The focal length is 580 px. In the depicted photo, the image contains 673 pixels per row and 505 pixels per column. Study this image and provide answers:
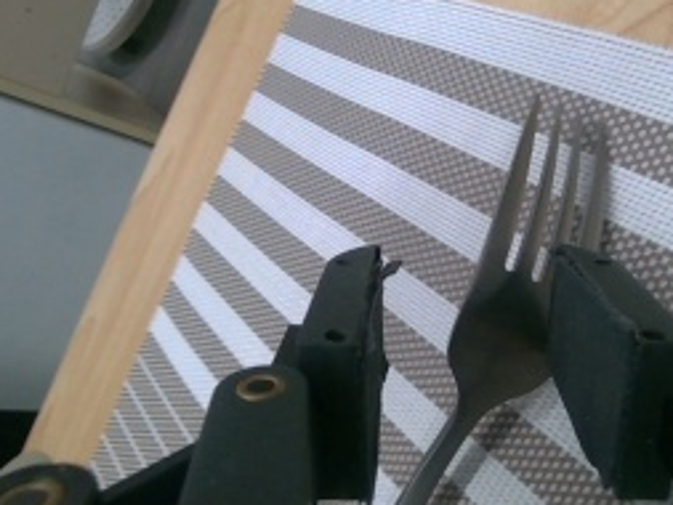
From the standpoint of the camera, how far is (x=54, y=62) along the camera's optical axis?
1192 mm

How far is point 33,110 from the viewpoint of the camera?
3.864ft

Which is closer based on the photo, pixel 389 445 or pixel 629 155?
pixel 629 155

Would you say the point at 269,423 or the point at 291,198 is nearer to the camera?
the point at 269,423

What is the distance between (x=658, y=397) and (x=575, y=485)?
0.166ft

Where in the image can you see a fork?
(504, 328)

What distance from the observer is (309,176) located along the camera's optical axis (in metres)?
0.186

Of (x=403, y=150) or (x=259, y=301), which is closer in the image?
(x=403, y=150)

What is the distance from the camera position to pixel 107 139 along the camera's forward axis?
1.282m

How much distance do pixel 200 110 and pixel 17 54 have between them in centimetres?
109.5

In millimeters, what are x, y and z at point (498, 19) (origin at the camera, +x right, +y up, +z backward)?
(42, 60, -144)

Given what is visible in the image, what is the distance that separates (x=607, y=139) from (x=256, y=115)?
131mm

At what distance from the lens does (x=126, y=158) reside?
132.4cm

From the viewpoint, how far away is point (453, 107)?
150mm

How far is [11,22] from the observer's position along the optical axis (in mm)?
1121

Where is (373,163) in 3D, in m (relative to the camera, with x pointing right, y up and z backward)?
(0.011, 0.026, -0.166)

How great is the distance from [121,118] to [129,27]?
1.559ft

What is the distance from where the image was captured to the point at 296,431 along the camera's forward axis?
6.3 cm
